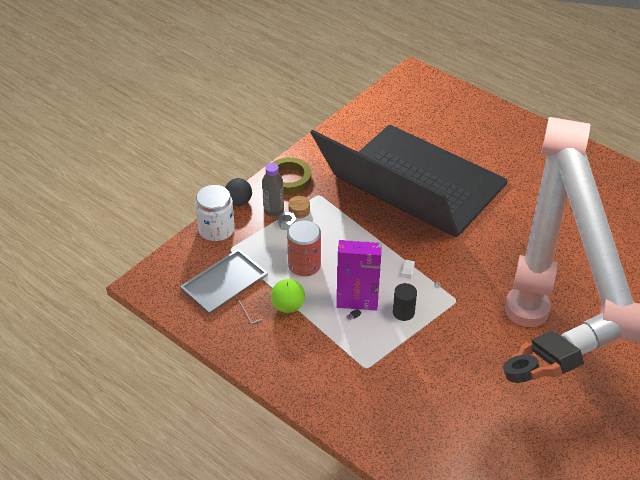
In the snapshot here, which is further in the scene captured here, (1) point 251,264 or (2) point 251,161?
(2) point 251,161

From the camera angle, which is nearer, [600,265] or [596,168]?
[600,265]

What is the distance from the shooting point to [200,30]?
4.209 meters

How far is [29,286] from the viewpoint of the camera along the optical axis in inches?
125.10

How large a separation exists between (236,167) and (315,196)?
1.289m

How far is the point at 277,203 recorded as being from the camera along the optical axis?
2.271m

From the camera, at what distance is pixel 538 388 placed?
1.956 meters

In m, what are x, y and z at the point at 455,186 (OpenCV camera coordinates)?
(0.329, -0.130, 2.354)

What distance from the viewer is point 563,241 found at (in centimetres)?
224.4

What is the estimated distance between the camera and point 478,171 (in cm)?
239.4

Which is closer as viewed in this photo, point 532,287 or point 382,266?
point 532,287

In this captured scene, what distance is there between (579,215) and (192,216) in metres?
1.847

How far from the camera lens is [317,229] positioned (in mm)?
2111

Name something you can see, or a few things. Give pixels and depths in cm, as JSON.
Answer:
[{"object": "ball", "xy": [239, 191], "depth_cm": 227.6}, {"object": "laptop", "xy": [422, 165], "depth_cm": 240.9}]

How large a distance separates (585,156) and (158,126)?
7.371 ft

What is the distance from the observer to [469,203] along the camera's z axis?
2314 millimetres

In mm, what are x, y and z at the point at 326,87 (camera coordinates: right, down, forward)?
(26, -617, 3927)

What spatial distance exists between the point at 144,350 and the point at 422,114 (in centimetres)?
113.8
